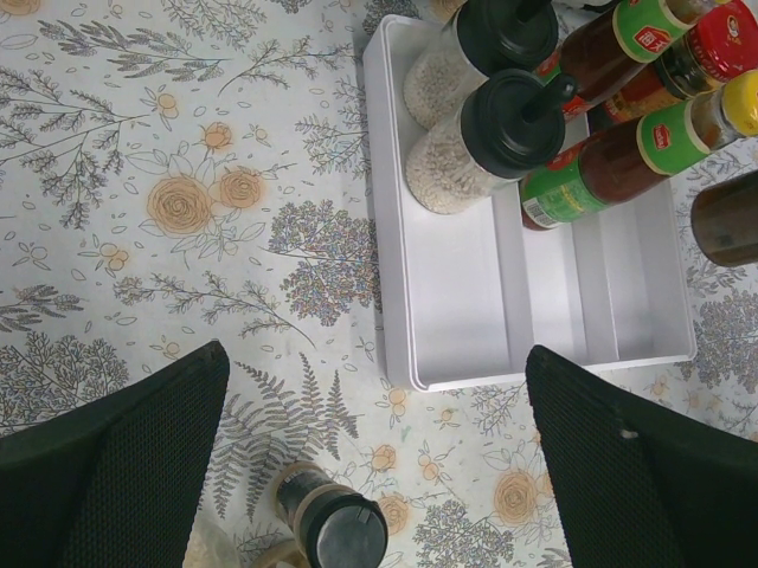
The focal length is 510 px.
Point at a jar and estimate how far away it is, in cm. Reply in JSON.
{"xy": [500, 136], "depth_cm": 29.8}
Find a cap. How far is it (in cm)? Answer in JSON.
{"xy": [755, 103], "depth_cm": 25.6}
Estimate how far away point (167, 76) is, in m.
0.339
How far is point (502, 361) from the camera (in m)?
0.404
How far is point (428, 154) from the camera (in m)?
0.358
